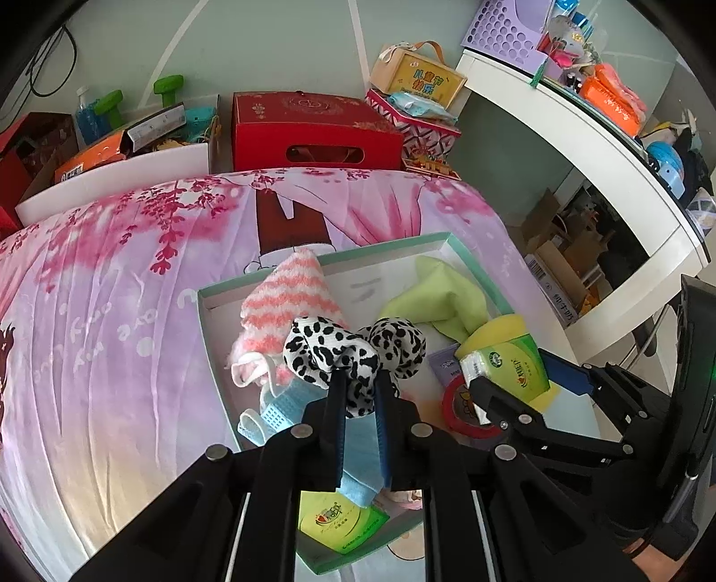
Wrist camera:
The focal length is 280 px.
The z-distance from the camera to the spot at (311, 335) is 4.6in.
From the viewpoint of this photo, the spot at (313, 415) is 3.5in away.
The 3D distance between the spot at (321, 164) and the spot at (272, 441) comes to 19.0in.
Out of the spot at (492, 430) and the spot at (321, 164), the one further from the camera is the spot at (321, 164).
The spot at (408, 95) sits 18.6in from the camera.
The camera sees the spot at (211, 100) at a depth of 17.0in.
